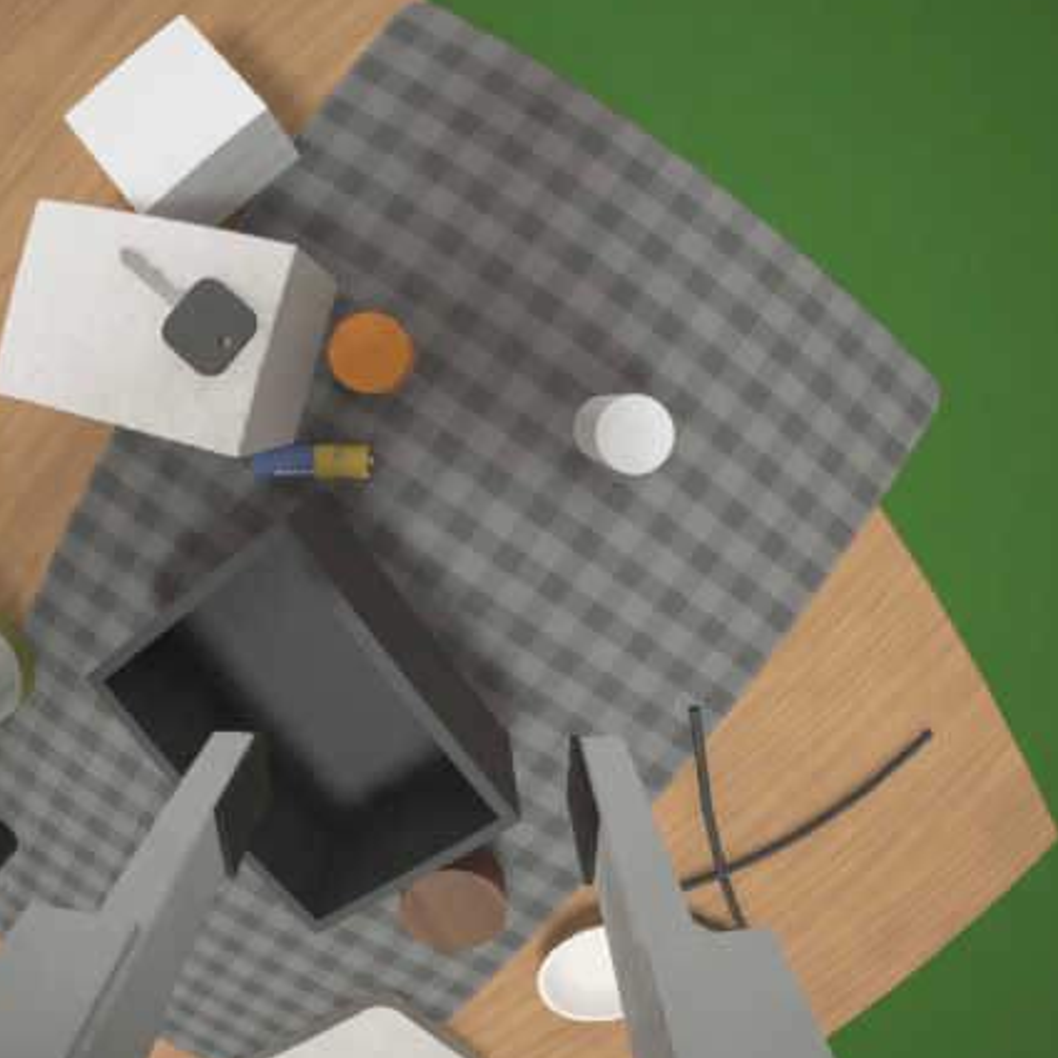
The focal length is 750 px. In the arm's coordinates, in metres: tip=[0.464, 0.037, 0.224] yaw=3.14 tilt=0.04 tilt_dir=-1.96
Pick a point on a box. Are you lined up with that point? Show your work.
Box: at (120, 349)
Spot straight below the gripper: (436, 599)
Error right in the picture ≈ -0.103 m
Error up in the picture ≈ 0.111 m
Picture right, in the arm's axes = (cos(yaw), sin(yaw)) = (cos(3.14), sin(3.14)) = (-1.000, 0.002)
Picture up, in the arm's axes = (-sin(yaw), cos(yaw)) = (-0.002, -1.000)
Move = error right × picture right + error up × picture up = -0.103 × (-1.000, 0.002) + 0.111 × (-0.002, -1.000) = (0.103, -0.111) m
Target = tip + move = (0.464, 0.037) + (0.103, -0.111) = (0.567, -0.074) m
Distance to move = √(0.103² + (-0.111)²) = 0.151 m
Lined up (within 0.02 m)? 0.151 ≥ 0.02, so no
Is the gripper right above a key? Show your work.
Key: at (200, 317)
Spot straight below the gripper: (436, 599)
Error right in the picture ≈ -0.072 m
Error up in the picture ≈ 0.118 m
Picture right, in the arm's axes = (cos(yaw), sin(yaw)) = (cos(3.14), sin(3.14)) = (-1.000, 0.002)
Picture up, in the arm's axes = (-sin(yaw), cos(yaw)) = (-0.002, -1.000)
Move = error right × picture right + error up × picture up = -0.072 × (-1.000, 0.002) + 0.118 × (-0.002, -1.000) = (0.072, -0.118) m
Target = tip + move = (0.464, 0.037) + (0.072, -0.118) = (0.536, -0.081) m
Distance to move = √(0.072² + (-0.118)²) = 0.138 m
Lined up (within 0.02 m)? 0.138 ≥ 0.02, so no
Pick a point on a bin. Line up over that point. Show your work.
Bin: at (322, 715)
Spot straight below the gripper: (436, 599)
Error right in the picture ≈ -0.055 m
Error up in the picture ≈ -0.056 m
Picture right, in the arm's axes = (cos(yaw), sin(yaw)) = (cos(3.14), sin(3.14)) = (-1.000, 0.002)
Picture up, in the arm's axes = (-sin(yaw), cos(yaw)) = (-0.002, -1.000)
Move = error right × picture right + error up × picture up = -0.055 × (-1.000, 0.002) + (-0.056) × (-0.002, -1.000) = (0.055, 0.056) m
Target = tip + move = (0.464, 0.037) + (0.055, 0.056) = (0.519, 0.093) m
Distance to move = √(0.055² + 0.056²) = 0.078 m
Lined up before moving (within 0.02 m)? 0.078 ≥ 0.02, so no
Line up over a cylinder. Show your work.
Cylinder: at (626, 431)
Spot straight below the gripper: (436, 599)
Error right in the picture ≈ 0.072 m
Error up in the picture ≈ 0.077 m
Picture right, in the arm's axes = (cos(yaw), sin(yaw)) = (cos(3.14), sin(3.14)) = (-1.000, 0.002)
Picture up, in the arm's axes = (-sin(yaw), cos(yaw)) = (-0.002, -1.000)
Move = error right × picture right + error up × picture up = 0.072 × (-1.000, 0.002) + 0.077 × (-0.002, -1.000) = (-0.072, -0.077) m
Target = tip + move = (0.464, 0.037) + (-0.072, -0.077) = (0.392, -0.040) m
Distance to move = √((-0.072)² + (-0.077)²) = 0.105 m
Lined up before moving (within 0.02 m)? 0.105 ≥ 0.02, so no
